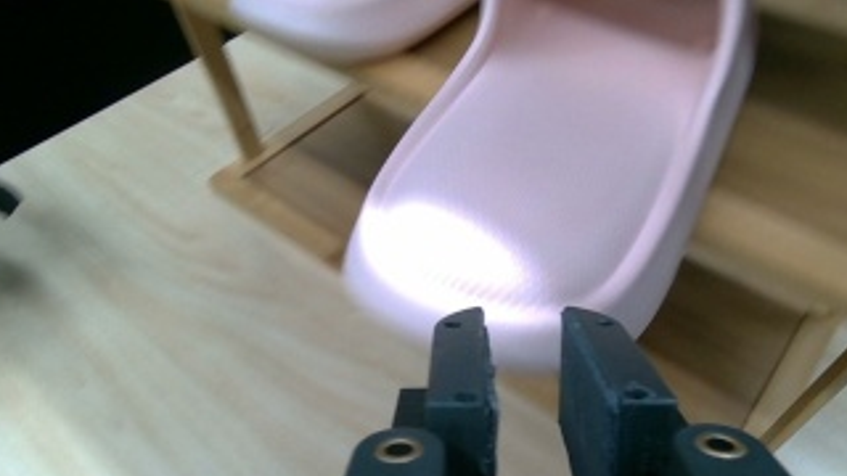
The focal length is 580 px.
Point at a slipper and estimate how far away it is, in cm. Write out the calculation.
Position in the image: (533, 204)
Opposite edges: (426, 109), (698, 213)
Span in pixels = sqrt((698 - 426)^2 + (213 - 109)^2) = 291 px
True span ≈ 10.5 cm
Distance from the camera = focal length * true span / span in pixels = 580 * 10.5 / 291 = 20.9 cm
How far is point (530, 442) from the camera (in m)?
0.350
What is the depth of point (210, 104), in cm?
55.6
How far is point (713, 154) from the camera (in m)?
0.199
